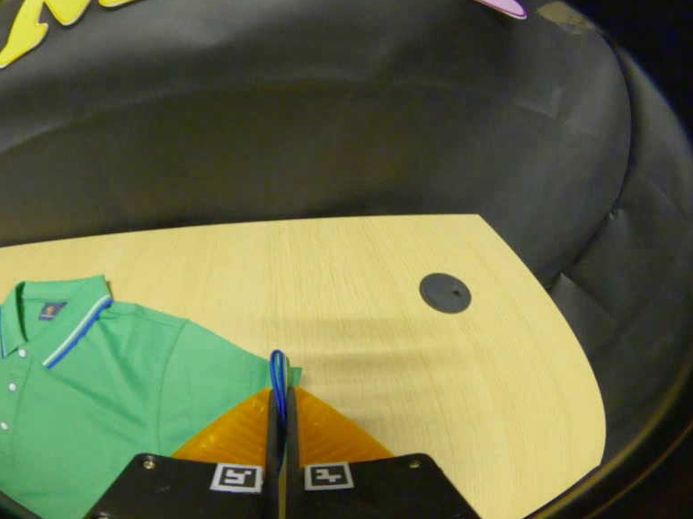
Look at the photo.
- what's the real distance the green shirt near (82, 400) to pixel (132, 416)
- 5.2 cm.
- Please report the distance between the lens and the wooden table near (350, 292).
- 26.6 cm.
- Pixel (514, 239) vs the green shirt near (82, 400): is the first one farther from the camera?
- Yes.
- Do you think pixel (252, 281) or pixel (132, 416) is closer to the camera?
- Pixel (132, 416).
